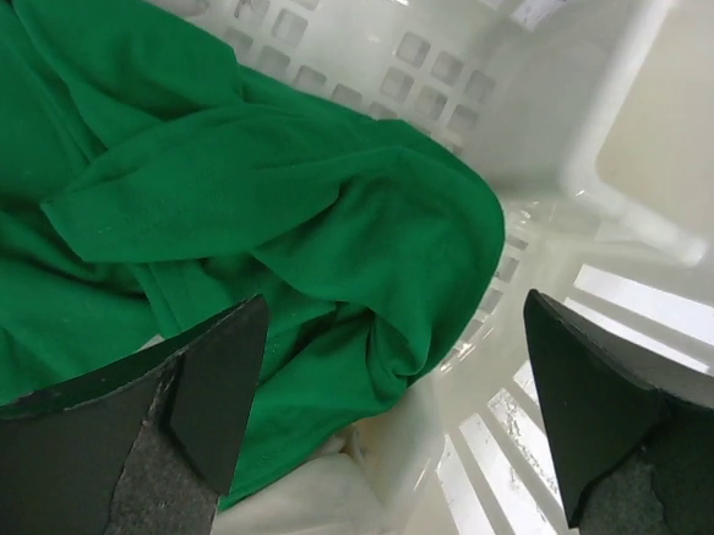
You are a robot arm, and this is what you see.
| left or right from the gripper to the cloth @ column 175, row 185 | left |
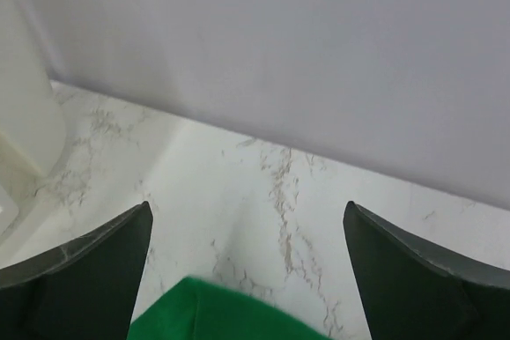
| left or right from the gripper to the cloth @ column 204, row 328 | left |
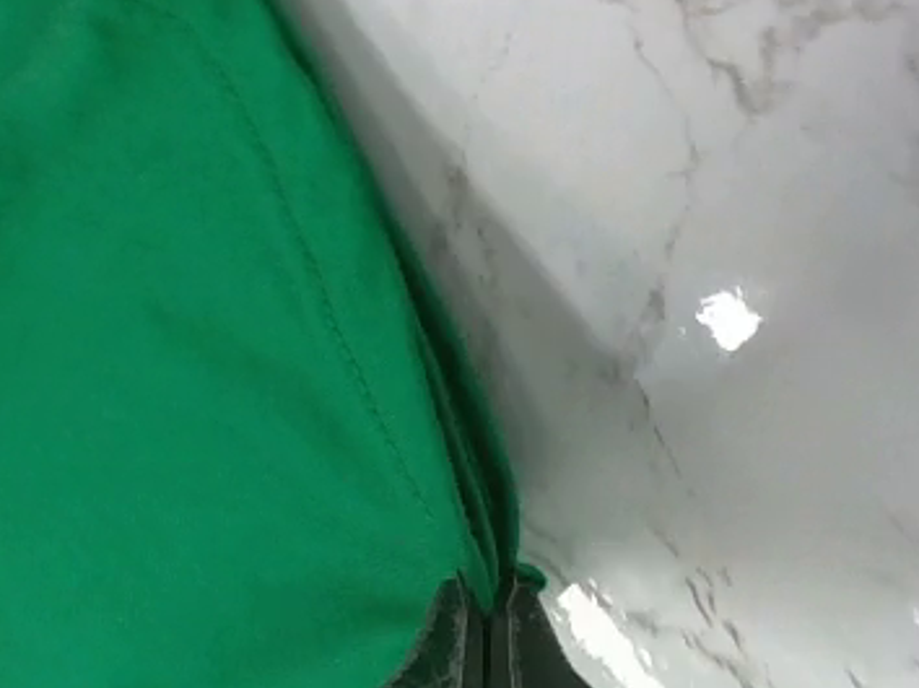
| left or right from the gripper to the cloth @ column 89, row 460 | left |
